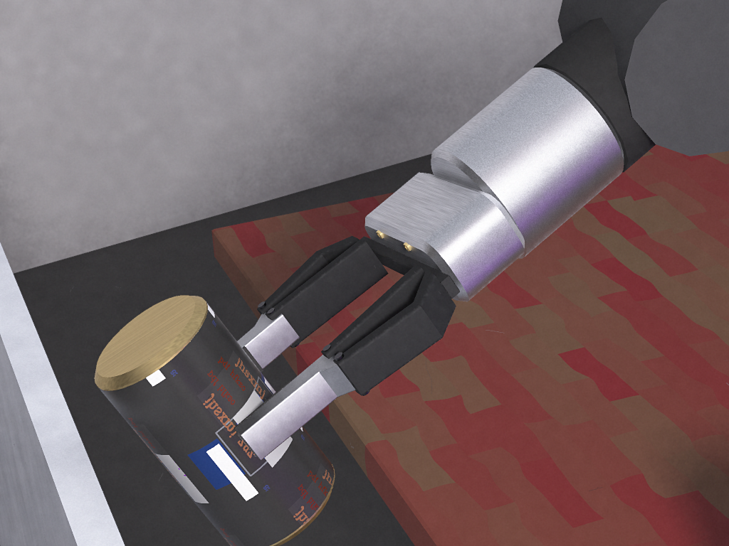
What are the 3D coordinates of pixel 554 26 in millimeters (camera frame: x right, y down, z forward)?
(461, -599, 3841)

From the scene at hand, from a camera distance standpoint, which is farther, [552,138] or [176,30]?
[176,30]

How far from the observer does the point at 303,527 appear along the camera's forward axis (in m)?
0.78

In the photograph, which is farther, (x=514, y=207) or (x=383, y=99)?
(x=383, y=99)

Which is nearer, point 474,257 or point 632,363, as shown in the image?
point 474,257

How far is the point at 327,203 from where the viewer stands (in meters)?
3.56

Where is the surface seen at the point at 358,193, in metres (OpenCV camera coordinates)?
(-0.014, -0.181, 3.600)

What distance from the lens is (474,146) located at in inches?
31.28

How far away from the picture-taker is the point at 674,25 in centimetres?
78.5

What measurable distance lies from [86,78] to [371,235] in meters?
2.51

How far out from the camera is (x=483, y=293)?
50.43 inches

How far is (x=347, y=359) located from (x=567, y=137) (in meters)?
0.16

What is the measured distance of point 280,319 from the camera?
82.6 cm

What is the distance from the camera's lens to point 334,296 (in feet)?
2.74

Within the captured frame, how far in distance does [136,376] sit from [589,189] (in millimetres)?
250

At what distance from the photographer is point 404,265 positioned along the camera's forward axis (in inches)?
31.46

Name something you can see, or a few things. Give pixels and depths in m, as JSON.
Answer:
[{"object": "can", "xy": [198, 415], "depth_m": 0.747}]

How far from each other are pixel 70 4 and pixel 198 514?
118.3 centimetres
